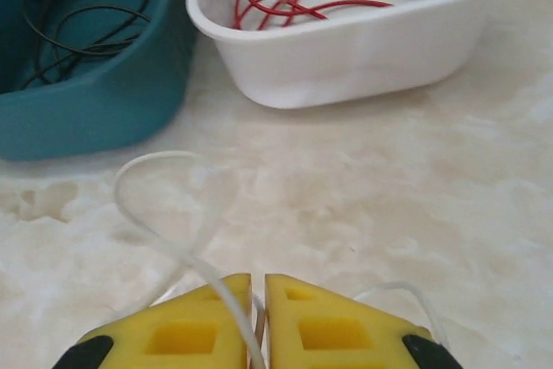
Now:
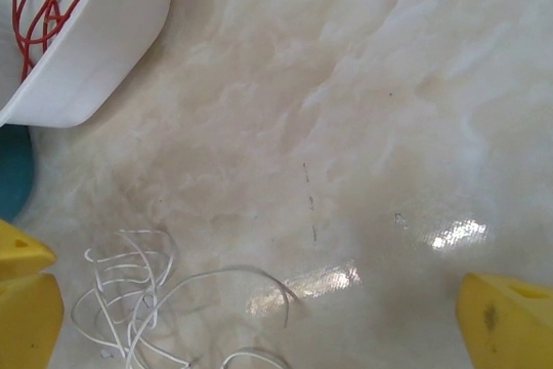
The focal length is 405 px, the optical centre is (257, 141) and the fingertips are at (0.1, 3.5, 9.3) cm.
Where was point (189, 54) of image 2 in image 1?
[464, 122]
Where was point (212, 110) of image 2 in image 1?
[481, 192]
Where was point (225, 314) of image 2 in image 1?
out of view
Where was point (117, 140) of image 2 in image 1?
[311, 151]
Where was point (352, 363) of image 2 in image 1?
out of view
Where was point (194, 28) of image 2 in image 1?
[479, 101]
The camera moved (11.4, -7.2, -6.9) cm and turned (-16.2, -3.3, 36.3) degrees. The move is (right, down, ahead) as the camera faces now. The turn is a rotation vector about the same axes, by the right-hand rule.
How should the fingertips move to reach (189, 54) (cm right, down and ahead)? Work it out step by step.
Match in image 1: (464, 122)
Lens distortion: small
Without the rotation = (464, 122) rotated by (16.2, 3.3, -36.3) degrees = (419, -140)
Parallax in x = 419 − 189 = 230 px
Pixels from centre = 419 − 257 = 162 px
Depth = (focal length × move right − pixels from centre × move ahead) / parallax = (405 × 11.4 − 162 × (-6.9)) / 230 = (4617 − (-1117.8)) / 230 = 5734.8 / 230 = 24.9 cm
Right of the camera = (x − centre x) × depth / focal length = (189 − 257) × 24.9 / 405 = -4.2 cm
Down from the camera = (y − centre y) × depth / focal length = (54 − 141) × 24.9 / 405 = -5.3 cm
From the fingertips = (right, down, depth) − fingertips = (-4.2, -5.3, 24.9) − (0.1, 3.5, 9.3) = (-4.3, -8.8, 15.6) cm
Between the fingers? no
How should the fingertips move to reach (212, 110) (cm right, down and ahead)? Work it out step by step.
Match in image 1: (481, 192)
Lens distortion: small
Without the rotation = (481, 192) rotated by (16.2, 3.3, -36.3) degrees = (473, -80)
Parallax in x = 473 − 212 = 261 px
Pixels from centre = 473 − 257 = 216 px
Depth = (focal length × move right − pixels from centre × move ahead) / parallax = (405 × 11.4 − 216 × (-6.9)) / 261 = (4617 − (-1490.4)) / 261 = 6107.4 / 261 = 23.4 cm
Right of the camera = (x − centre x) × depth / focal length = (212 − 257) × 23.4 / 405 = -2.6 cm
Down from the camera = (y − centre y) × depth / focal length = (110 − 141) × 23.4 / 405 = -1.8 cm
From the fingertips = (right, down, depth) − fingertips = (-2.6, -1.8, 23.4) − (0.1, 3.5, 9.3) = (-2.7, -5.3, 14.1) cm
Between the fingers? no
